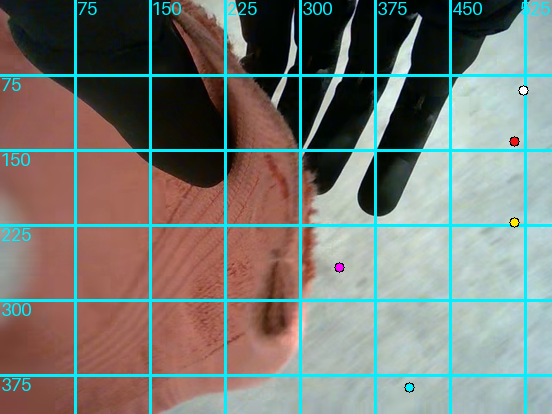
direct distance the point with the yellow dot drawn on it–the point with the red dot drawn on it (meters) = 0.13
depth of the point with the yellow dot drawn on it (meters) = 0.52
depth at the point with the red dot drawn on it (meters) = 0.52
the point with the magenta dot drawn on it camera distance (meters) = 0.50
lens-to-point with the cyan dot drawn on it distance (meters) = 0.50
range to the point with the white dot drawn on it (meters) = 0.52
